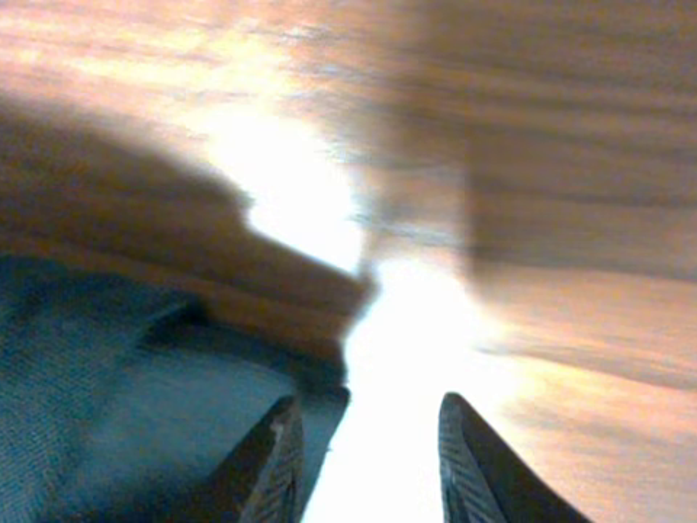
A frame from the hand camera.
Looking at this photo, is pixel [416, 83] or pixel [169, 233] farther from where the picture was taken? pixel [169, 233]
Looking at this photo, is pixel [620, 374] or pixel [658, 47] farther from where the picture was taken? pixel [620, 374]
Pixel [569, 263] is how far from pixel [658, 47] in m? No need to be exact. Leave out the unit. 0.05
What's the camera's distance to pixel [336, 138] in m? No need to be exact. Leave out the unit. 0.11
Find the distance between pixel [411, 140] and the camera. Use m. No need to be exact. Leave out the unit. 0.11
